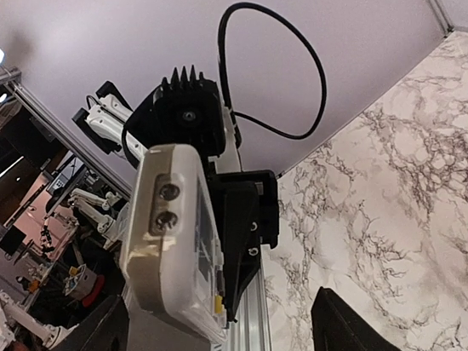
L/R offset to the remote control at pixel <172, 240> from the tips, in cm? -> 1.2 centimetres to the left
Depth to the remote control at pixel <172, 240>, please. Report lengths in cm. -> 6.7 centimetres
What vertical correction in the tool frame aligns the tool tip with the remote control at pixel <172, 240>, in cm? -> 4.1 centimetres up
